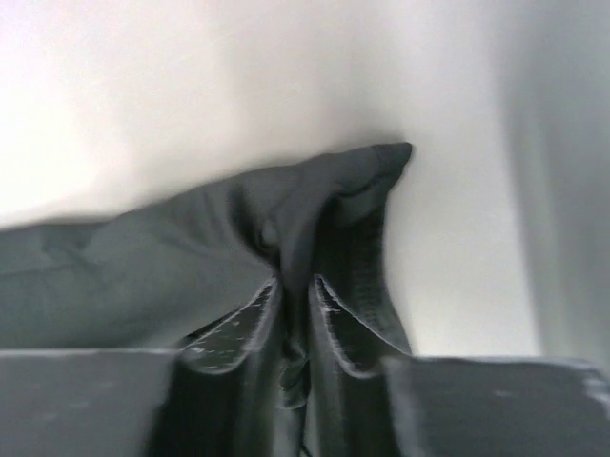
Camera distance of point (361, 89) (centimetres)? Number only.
13.9
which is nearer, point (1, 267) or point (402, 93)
point (402, 93)
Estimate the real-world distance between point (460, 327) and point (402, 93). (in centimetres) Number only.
9.4
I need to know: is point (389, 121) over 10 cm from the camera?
Yep
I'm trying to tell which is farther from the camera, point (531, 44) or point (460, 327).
point (460, 327)
